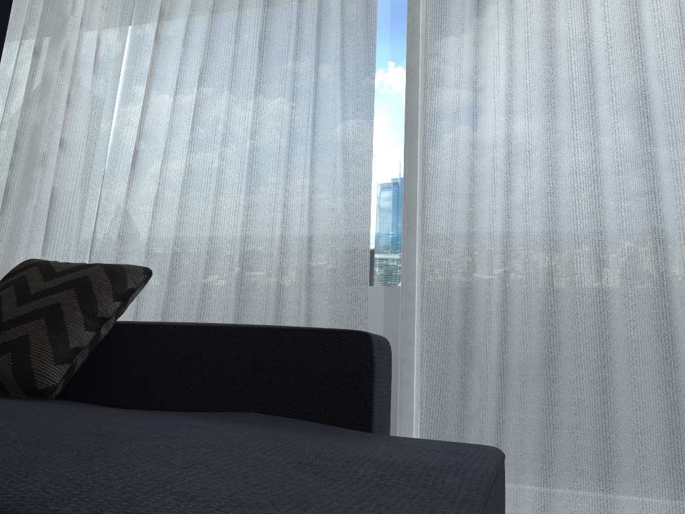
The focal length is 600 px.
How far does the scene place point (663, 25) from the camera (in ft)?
5.98

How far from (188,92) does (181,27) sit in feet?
1.06

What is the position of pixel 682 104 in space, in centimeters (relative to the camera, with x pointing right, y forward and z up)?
(101, 174, 45)

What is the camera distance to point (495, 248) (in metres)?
1.83

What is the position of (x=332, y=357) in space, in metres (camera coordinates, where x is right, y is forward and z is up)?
(-0.02, 1.27, -0.21)

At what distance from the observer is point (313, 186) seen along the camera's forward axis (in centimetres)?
204

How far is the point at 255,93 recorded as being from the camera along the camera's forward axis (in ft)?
7.17

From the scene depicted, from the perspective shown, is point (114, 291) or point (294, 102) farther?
point (294, 102)

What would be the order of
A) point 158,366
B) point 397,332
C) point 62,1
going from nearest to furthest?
1. point 158,366
2. point 397,332
3. point 62,1

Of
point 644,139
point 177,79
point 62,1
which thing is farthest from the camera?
point 62,1

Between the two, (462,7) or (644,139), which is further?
(462,7)

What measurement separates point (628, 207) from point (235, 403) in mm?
1247

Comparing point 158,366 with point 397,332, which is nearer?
point 158,366

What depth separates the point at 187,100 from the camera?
2356 mm

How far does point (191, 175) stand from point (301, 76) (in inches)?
21.7

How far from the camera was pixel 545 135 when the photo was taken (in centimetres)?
180

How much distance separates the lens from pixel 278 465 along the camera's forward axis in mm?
697

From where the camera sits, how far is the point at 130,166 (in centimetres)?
238

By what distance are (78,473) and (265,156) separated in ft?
5.61

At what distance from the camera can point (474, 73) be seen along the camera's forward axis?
188 centimetres

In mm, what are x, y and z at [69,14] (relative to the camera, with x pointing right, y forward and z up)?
(-1267, 2674, 1121)

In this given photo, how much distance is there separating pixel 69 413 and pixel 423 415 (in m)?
1.11

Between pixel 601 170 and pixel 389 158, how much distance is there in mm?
721
